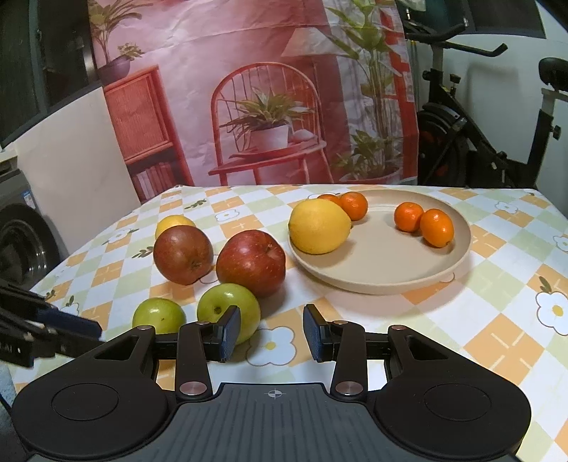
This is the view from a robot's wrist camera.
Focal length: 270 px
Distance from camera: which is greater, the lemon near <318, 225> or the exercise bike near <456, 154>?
The exercise bike, it's more distant.
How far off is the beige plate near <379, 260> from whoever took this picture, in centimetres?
25 cm or so.
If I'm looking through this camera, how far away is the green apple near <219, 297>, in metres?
Roughly 0.19 m from the viewpoint.
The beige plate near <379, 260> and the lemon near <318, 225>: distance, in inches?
3 in
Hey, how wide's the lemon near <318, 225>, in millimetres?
Something like 63 mm.
